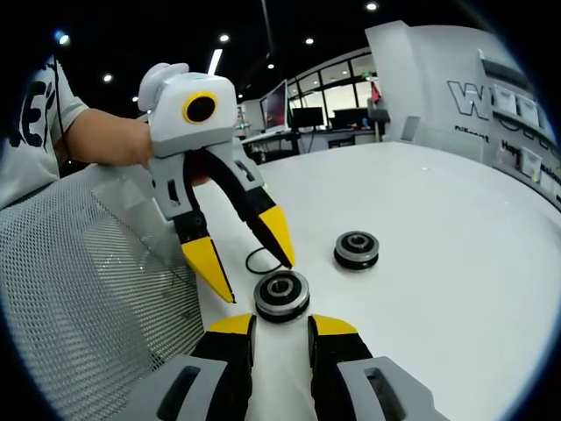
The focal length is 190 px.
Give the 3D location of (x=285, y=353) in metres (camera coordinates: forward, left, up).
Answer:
(0.101, -0.002, -0.086)

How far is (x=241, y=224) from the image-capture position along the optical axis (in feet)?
0.905

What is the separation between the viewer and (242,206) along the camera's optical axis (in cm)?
15.3

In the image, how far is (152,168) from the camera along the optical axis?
0.123 m

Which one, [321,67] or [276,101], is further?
[321,67]

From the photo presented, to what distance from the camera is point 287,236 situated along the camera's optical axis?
0.145m

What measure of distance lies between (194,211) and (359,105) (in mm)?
4003

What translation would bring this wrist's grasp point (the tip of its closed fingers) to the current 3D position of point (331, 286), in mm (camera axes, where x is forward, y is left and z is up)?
(21, -38, 9)

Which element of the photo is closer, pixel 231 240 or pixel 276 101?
pixel 231 240

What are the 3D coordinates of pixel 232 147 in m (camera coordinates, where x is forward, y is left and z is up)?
(0.161, 0.047, 0.072)

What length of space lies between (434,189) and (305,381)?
15.39 inches

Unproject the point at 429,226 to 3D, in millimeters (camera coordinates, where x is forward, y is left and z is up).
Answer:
(186, -193, -4)

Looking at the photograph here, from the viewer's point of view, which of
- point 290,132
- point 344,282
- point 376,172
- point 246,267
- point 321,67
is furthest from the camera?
point 321,67

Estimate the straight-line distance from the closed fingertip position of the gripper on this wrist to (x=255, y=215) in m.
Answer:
0.074

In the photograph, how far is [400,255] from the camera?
0.159 m

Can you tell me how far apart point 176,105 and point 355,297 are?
0.201 m

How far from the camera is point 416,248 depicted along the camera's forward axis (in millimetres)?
161

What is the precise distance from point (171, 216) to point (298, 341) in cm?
12.4

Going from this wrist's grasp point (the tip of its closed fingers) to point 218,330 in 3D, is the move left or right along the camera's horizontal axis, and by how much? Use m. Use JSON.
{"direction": "left", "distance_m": 0.037}

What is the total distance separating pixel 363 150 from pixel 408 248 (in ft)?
2.199

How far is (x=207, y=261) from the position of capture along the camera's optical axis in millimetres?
114

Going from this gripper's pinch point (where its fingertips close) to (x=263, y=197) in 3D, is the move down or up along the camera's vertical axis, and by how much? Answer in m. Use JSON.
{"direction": "up", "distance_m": 0.082}

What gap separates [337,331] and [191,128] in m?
0.167

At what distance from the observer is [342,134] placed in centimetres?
201.6

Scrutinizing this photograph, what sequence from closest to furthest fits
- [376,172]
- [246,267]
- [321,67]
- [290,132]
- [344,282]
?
[344,282], [246,267], [376,172], [290,132], [321,67]

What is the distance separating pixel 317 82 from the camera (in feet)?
11.445

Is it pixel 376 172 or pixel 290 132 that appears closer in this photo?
pixel 376 172
